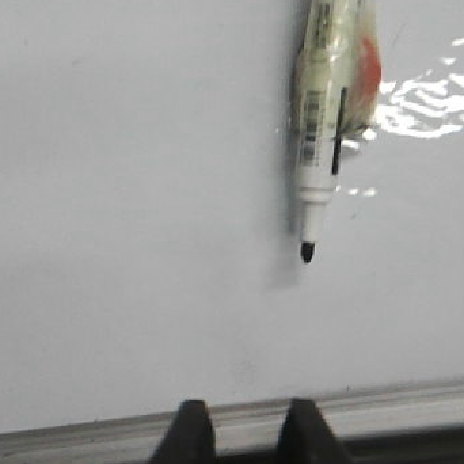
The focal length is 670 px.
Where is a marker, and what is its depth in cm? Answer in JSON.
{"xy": [331, 44], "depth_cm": 20.8}
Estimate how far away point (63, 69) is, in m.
0.232
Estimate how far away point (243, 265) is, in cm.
24.9
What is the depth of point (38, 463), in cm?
25.7
